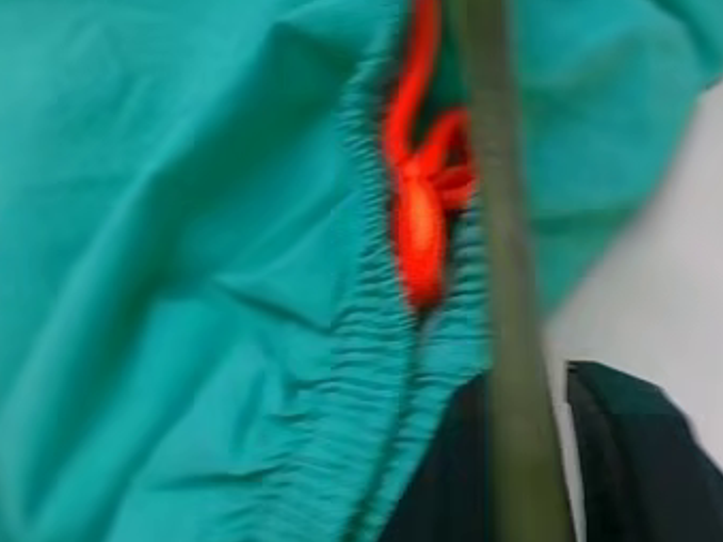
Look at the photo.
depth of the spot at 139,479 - 13.1 cm.
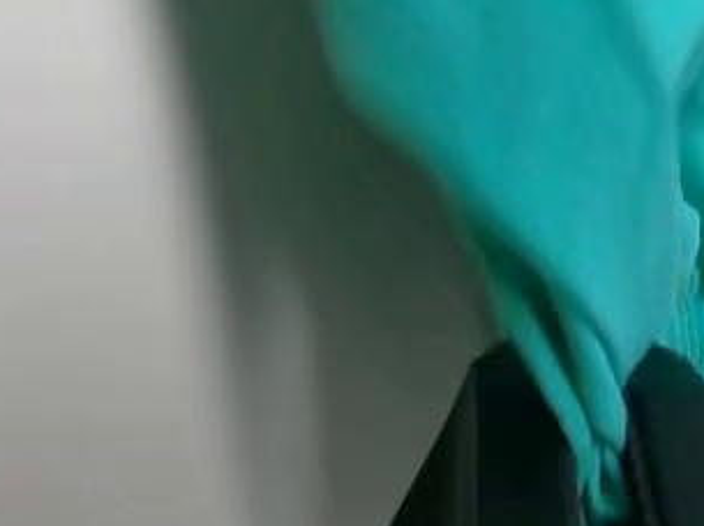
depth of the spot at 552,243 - 7.0 cm.
